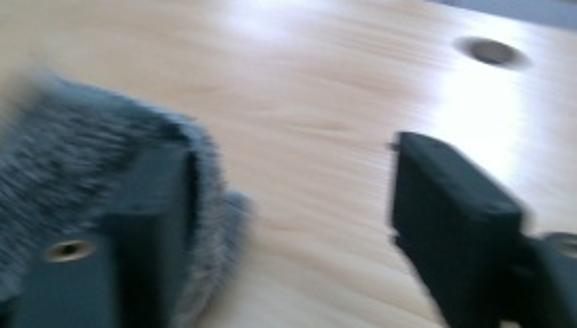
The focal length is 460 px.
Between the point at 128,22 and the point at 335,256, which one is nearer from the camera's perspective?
the point at 335,256

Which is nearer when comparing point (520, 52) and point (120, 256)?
point (120, 256)

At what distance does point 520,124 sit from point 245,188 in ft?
0.636

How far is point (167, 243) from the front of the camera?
0.074 m

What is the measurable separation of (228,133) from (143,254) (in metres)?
0.216

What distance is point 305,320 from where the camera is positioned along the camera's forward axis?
19.7cm

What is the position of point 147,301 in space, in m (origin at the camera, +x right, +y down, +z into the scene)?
(-0.022, 0.022, 0.073)

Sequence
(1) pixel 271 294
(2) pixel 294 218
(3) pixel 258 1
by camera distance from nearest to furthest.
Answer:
(1) pixel 271 294 < (2) pixel 294 218 < (3) pixel 258 1

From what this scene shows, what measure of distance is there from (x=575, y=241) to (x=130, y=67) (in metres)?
0.316

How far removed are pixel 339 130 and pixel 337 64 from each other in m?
0.083

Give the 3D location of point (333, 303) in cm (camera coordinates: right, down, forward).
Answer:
(1.9, 6.0, 20.4)

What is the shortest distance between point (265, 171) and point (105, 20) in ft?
0.751

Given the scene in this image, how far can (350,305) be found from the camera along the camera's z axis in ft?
0.671

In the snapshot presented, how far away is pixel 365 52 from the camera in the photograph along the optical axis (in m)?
0.377

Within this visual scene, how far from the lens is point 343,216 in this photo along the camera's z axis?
243 mm

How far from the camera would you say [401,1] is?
46.3 cm

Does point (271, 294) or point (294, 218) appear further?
point (294, 218)

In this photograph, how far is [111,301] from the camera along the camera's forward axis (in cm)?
6.0

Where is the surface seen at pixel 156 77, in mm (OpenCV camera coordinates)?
(-95, -62, 323)

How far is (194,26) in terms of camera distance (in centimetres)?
38.7

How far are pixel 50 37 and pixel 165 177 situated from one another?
0.337m

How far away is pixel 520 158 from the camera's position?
11.45 inches

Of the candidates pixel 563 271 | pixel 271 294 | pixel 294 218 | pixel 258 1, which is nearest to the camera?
pixel 563 271
